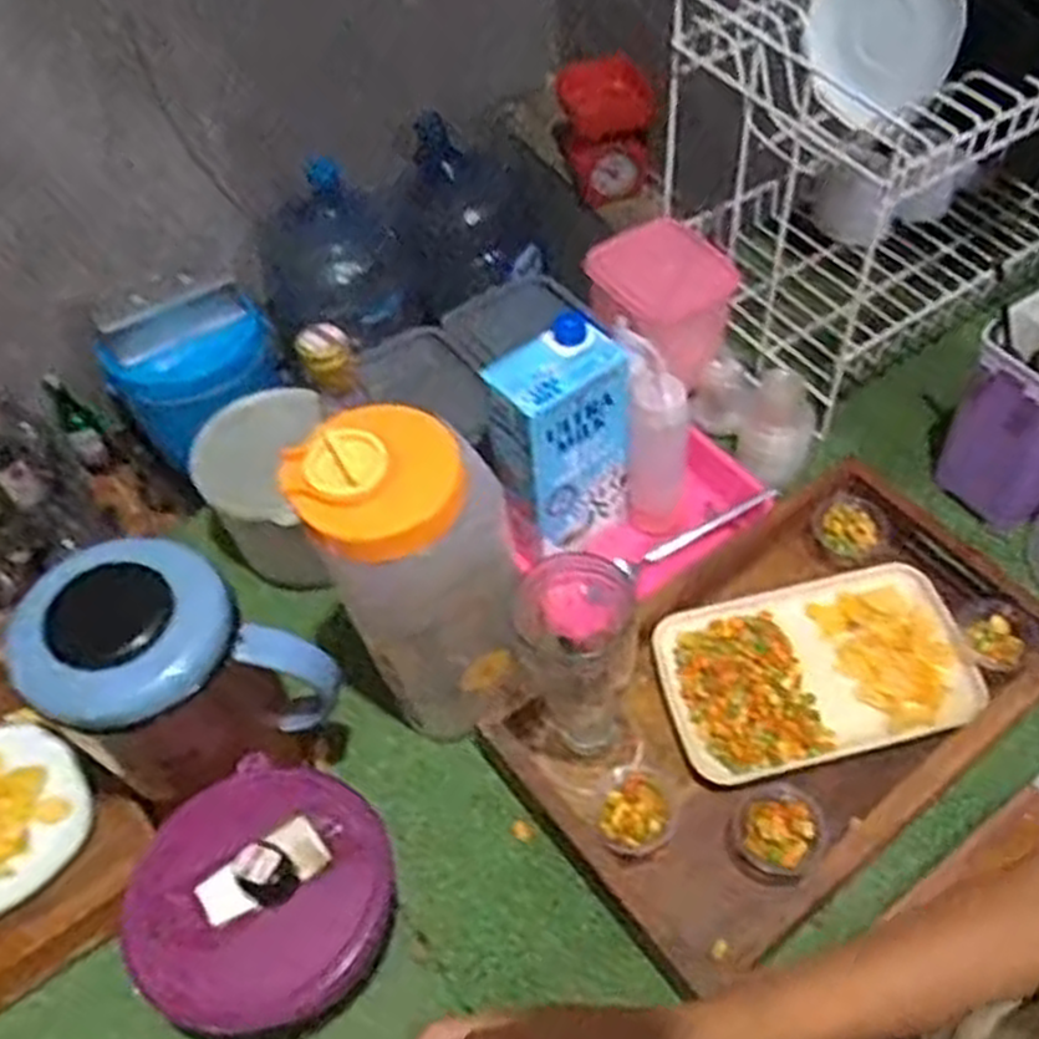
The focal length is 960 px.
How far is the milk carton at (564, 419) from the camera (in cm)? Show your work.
Endpoints: (550, 326), (576, 546)
Real span ≈ 17.4 cm
Apparent span = √((576 − 550)² + (546 − 326)²) = 222 px
Depth = focal length × real span / apparent span = 960 × 17.4 / 222 = 75.2 cm
